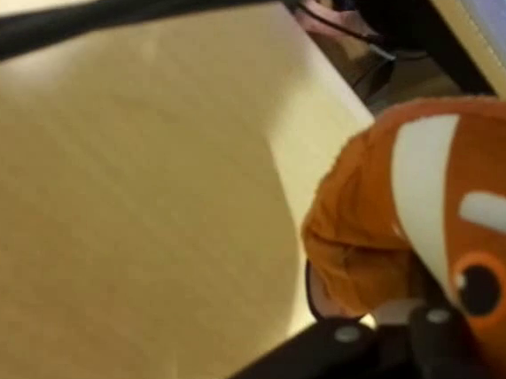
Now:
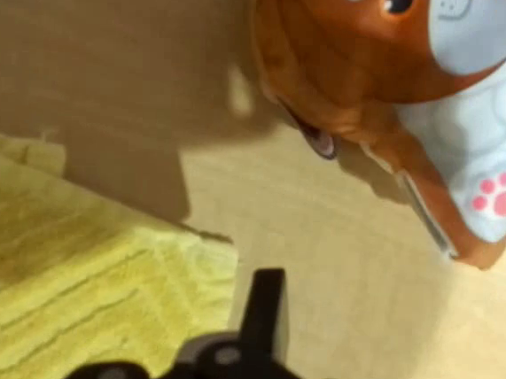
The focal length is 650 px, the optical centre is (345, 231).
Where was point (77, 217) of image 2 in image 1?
out of view
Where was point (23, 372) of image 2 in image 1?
out of view
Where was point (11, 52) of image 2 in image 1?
out of view
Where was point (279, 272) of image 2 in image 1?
moved
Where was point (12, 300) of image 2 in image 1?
out of view
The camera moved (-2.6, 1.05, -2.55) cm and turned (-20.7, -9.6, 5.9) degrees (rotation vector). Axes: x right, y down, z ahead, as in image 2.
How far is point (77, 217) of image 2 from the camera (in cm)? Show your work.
In image 1: out of view, so can't triangulate
Depth by eye ≈ 18.3 cm
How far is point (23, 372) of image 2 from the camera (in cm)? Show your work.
In image 1: out of view, so can't triangulate
Depth by eye ≈ 17.2 cm
